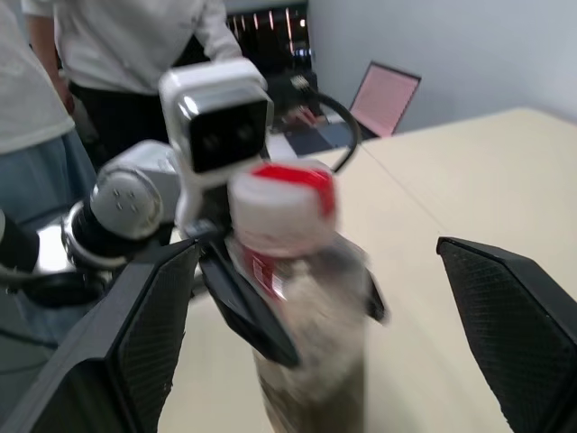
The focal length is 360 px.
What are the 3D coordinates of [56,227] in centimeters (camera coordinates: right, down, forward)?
(-20.2, 1.0, 31.8)

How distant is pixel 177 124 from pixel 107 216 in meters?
0.147

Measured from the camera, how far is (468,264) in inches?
3.51

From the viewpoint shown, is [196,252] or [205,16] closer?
[196,252]

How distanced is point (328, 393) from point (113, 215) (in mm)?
202

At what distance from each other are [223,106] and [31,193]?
31.63 inches

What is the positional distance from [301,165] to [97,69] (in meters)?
1.188

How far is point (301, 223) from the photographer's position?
0.380ft

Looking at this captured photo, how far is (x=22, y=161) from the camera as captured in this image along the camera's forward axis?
2.469 feet

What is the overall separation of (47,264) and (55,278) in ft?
0.048

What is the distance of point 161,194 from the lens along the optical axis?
26.8 cm

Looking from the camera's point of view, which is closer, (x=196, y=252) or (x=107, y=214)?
(x=196, y=252)

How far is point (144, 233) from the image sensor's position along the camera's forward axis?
28.7 cm

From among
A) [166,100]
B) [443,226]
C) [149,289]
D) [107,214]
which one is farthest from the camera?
[443,226]

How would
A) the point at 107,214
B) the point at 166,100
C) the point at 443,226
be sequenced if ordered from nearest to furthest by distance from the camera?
the point at 166,100
the point at 107,214
the point at 443,226

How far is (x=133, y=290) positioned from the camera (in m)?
0.069

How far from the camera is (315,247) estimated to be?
0.405 ft

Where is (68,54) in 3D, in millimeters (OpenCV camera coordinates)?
(-639, -483, 1060)

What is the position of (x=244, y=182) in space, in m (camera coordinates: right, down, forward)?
(-0.013, -0.012, 0.125)

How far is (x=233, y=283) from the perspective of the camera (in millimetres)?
145

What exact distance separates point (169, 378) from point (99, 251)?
0.821ft

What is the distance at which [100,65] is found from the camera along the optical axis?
3.538ft

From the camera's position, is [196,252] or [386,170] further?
[386,170]
